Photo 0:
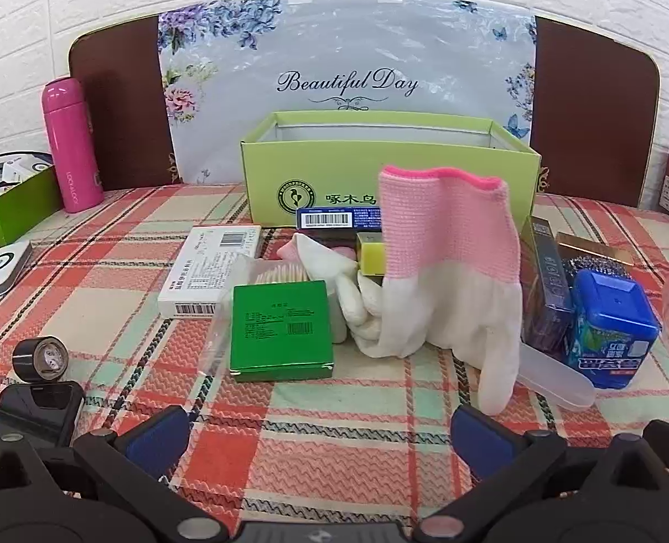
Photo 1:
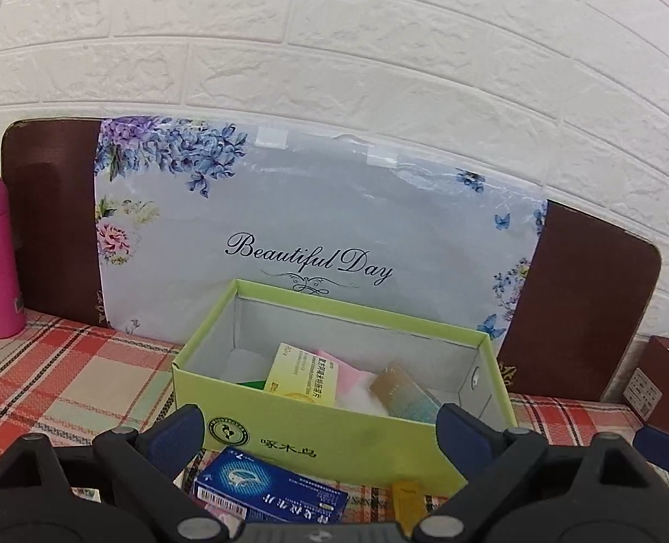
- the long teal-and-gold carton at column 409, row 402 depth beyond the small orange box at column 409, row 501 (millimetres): 90
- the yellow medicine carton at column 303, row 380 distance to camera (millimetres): 380
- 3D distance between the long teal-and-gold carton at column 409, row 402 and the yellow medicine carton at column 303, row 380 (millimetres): 104
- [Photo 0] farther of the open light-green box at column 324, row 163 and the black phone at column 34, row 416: open light-green box
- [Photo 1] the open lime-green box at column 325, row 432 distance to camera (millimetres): 294
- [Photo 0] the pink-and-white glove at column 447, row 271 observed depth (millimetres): 211
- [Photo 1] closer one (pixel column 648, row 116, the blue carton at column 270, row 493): blue carton at column 270, row 493
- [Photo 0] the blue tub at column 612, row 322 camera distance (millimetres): 201
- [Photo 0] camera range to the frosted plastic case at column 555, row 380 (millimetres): 206
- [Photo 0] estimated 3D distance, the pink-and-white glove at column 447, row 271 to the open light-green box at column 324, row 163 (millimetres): 194
